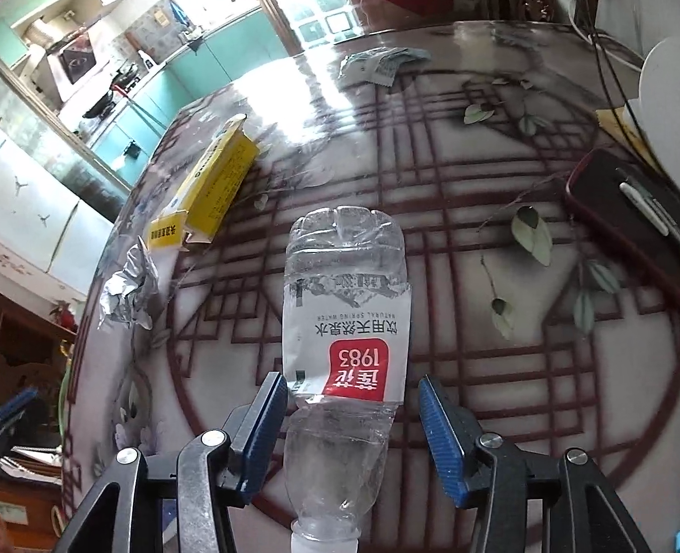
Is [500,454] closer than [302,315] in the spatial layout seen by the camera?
Yes

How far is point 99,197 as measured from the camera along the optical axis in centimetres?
145.3

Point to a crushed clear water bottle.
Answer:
(346, 343)

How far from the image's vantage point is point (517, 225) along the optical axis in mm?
169

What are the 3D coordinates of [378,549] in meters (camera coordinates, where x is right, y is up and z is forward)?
(0.019, -0.141, 0.111)

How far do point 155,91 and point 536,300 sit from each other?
2.750 metres

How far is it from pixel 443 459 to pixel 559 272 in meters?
0.133

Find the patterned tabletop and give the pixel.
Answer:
(497, 388)

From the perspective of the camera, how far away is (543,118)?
0.662 feet

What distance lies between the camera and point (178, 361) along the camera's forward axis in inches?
8.45

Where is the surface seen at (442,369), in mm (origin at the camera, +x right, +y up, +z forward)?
(53, -48, 148)

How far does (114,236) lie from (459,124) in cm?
48.2

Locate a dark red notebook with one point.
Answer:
(646, 234)

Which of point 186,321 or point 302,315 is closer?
point 302,315

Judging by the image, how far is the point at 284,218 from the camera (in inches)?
9.48

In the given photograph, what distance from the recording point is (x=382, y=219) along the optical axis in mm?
136

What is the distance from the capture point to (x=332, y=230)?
0.136 m

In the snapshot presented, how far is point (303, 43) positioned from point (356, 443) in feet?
3.758

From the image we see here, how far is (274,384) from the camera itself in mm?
109

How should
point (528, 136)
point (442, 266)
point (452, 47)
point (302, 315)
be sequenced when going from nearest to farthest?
point (302, 315) → point (442, 266) → point (528, 136) → point (452, 47)
